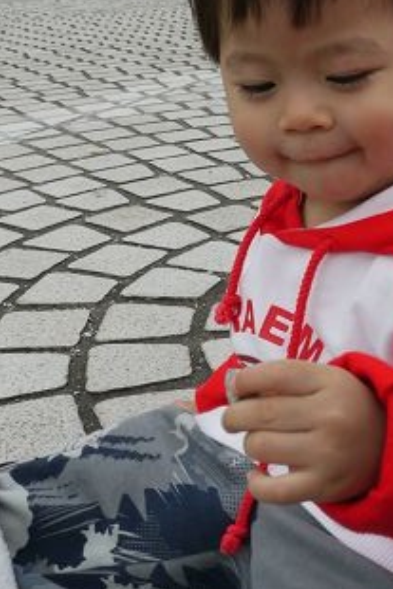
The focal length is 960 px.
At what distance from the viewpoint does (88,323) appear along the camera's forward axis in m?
2.54

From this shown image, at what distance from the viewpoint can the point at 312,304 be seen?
128cm

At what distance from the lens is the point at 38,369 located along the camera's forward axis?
232cm

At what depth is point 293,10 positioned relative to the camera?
107 cm

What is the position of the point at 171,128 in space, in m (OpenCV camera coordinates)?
(-0.12, -0.81, 4.68)

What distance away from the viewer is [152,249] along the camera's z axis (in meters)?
3.03

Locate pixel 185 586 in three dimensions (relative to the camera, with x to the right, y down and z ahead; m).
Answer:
(-0.02, 0.44, 1.49)

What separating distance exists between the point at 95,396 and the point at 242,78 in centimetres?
116

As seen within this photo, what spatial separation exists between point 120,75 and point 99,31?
8.72 feet

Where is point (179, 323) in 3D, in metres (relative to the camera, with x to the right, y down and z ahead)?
(-0.04, 0.08, 2.51)

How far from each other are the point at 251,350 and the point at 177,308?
46.0 inches

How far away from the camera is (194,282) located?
2.76 meters

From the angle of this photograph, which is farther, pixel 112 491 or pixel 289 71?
pixel 112 491

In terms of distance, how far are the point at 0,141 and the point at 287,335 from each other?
352 centimetres

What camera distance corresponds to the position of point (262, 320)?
1.39m

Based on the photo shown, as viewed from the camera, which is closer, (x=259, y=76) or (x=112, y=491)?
(x=259, y=76)

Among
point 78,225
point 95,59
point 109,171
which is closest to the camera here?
point 78,225

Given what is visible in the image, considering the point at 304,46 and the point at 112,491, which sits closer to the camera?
the point at 304,46

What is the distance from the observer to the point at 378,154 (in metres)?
1.14

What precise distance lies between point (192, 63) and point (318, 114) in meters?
5.74

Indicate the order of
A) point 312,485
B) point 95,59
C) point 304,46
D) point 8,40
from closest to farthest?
point 312,485
point 304,46
point 95,59
point 8,40

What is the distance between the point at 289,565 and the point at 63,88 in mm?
5062

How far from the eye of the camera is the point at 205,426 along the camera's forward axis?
1552 millimetres
